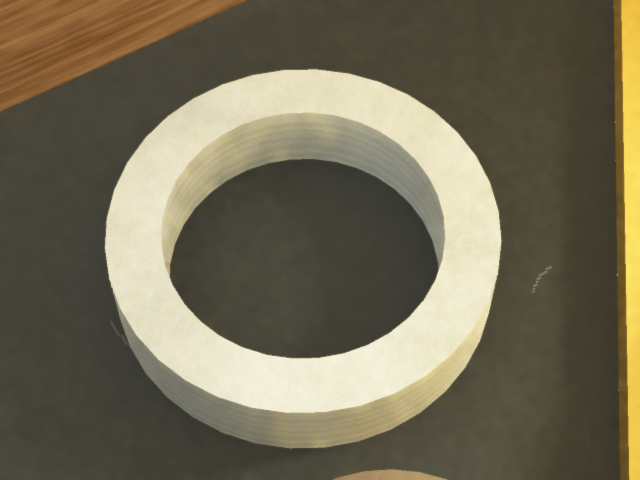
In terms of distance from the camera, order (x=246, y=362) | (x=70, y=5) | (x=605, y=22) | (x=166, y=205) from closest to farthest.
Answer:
(x=246, y=362), (x=166, y=205), (x=605, y=22), (x=70, y=5)

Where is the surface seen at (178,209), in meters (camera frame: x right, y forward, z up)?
(-0.040, 0.406, 0.009)

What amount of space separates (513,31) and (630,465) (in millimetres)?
149

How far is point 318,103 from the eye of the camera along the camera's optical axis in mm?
408

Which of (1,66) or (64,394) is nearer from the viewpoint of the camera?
(64,394)

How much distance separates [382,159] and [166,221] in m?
0.065

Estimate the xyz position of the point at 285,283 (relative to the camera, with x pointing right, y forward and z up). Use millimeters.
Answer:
(-10, 407, -12)

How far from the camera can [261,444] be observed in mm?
383

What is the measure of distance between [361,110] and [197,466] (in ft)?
0.356

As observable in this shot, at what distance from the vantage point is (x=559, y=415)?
1.269 ft

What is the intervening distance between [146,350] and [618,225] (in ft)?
0.457

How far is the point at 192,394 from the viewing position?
37.2cm

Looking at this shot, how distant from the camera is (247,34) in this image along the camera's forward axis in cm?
45.0

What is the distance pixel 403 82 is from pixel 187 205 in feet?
0.260

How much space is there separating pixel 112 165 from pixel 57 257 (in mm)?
34

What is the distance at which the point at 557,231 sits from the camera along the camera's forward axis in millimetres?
415

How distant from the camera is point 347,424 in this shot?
14.63 inches

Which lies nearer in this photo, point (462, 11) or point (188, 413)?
point (188, 413)

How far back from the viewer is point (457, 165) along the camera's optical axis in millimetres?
397

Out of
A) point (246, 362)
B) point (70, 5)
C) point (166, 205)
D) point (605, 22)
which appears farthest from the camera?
point (70, 5)

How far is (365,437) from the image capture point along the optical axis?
15.07 inches

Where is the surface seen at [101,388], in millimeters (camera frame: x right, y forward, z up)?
(-59, 391, -40)
